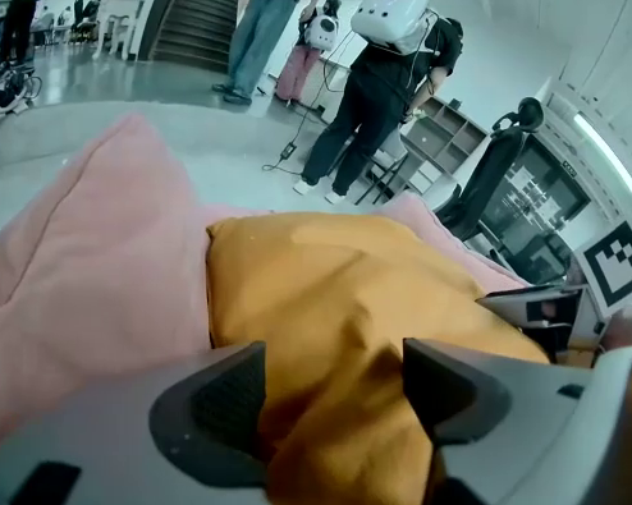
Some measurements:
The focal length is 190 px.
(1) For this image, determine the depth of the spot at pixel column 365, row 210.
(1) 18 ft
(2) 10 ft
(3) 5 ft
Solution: 3
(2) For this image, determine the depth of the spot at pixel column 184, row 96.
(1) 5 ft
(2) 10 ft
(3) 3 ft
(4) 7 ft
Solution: 3
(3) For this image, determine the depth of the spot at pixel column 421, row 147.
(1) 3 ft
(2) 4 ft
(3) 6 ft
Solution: 3
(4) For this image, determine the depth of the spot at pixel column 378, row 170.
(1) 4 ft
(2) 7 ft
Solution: 2
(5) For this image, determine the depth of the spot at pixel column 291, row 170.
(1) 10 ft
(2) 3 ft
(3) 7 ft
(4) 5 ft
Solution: 4
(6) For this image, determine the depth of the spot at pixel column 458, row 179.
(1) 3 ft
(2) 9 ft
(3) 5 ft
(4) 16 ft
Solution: 3
